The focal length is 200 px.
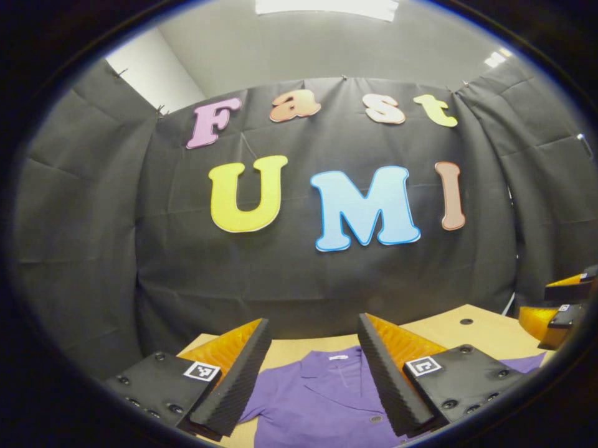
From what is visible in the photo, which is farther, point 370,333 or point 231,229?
point 231,229

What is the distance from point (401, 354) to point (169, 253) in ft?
3.264

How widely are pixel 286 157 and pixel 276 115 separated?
346mm

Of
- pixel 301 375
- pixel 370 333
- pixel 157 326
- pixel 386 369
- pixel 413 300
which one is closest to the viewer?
pixel 386 369

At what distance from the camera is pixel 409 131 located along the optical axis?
2.370ft

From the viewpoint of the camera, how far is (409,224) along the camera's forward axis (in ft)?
2.215

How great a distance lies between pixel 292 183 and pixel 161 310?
100.1cm

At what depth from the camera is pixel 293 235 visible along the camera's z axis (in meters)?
0.753

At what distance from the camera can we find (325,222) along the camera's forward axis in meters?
0.730

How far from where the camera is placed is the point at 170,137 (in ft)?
3.156

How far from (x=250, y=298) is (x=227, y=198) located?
0.484 metres

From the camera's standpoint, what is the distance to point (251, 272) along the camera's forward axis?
2.449 feet

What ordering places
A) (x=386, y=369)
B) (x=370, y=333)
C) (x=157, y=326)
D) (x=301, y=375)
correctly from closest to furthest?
1. (x=386, y=369)
2. (x=370, y=333)
3. (x=301, y=375)
4. (x=157, y=326)

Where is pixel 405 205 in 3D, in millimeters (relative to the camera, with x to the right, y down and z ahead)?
(407, -82, 683)

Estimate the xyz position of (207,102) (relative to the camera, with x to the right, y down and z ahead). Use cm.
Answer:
(-62.6, -92.8, 99.5)

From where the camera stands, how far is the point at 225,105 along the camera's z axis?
986mm

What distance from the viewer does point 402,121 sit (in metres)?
0.735

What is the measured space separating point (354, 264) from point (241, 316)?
1.699 ft

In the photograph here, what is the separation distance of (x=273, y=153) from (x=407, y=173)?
59.7cm

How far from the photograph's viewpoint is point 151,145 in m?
0.963

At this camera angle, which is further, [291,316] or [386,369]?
[291,316]

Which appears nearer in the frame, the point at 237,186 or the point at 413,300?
the point at 413,300

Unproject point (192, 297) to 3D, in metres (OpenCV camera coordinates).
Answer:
(-0.490, 0.373, 0.762)
